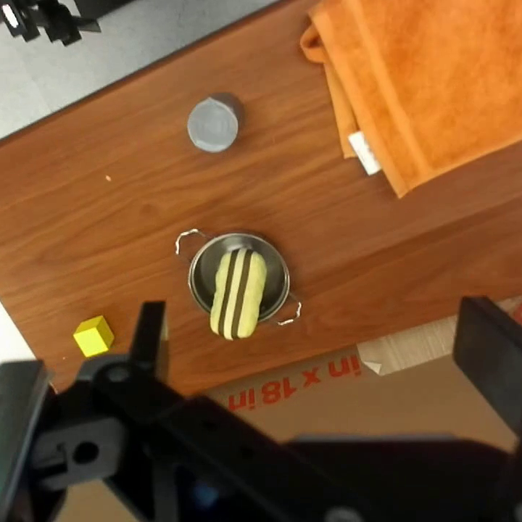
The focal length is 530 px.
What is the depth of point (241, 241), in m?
0.523
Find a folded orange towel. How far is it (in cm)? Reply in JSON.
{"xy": [451, 80], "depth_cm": 43.8}
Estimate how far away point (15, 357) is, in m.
1.545
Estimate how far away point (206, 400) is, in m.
0.098
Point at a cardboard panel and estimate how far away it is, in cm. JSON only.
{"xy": [335, 413], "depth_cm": 50.9}
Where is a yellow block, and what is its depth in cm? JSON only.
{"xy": [93, 336], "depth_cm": 57.5}
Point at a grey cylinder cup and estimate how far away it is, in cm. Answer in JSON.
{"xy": [213, 125], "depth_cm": 43.9}
